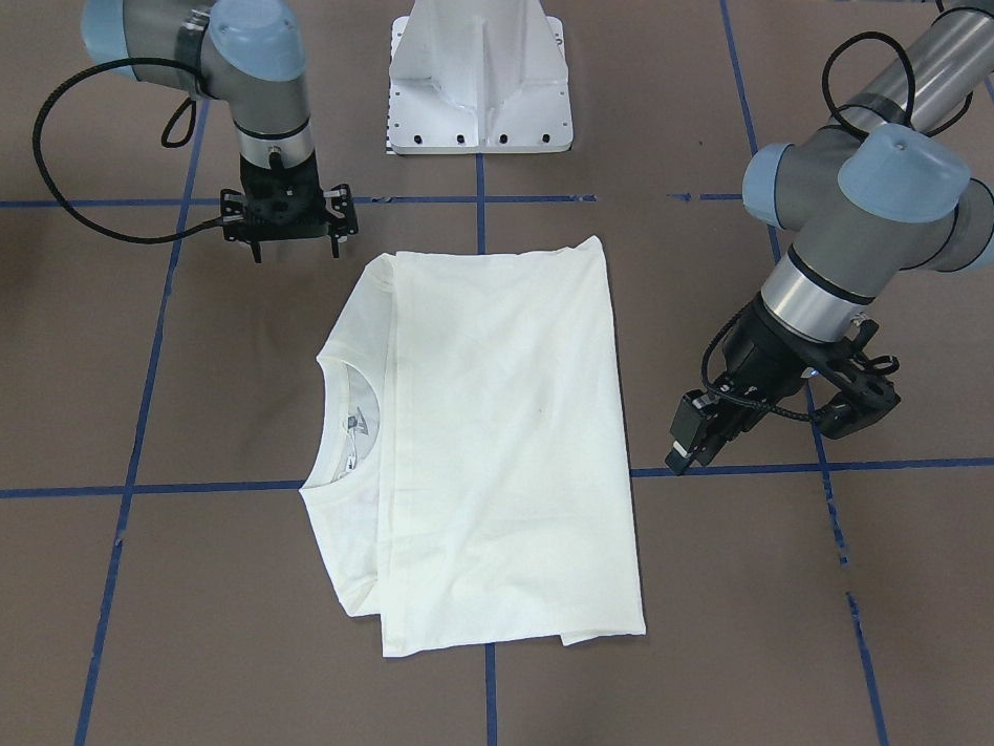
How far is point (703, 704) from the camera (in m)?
0.75
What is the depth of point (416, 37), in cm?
99.2
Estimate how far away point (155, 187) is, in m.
0.98
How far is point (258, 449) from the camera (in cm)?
83.8
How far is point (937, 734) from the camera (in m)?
0.74
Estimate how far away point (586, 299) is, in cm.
91.3
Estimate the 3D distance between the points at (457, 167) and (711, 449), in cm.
56.9
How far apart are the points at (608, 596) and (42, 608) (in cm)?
59.2
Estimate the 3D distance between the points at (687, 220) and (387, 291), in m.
0.42
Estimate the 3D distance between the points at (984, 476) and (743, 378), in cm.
47.3
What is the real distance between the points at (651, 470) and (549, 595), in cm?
18.9
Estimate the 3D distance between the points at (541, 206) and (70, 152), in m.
0.66
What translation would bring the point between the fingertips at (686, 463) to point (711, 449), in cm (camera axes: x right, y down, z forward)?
2.4, -1.3, -0.2
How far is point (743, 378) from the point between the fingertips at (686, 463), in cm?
13.2
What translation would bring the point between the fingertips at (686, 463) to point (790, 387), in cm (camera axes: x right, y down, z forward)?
6.2, -7.3, -10.6
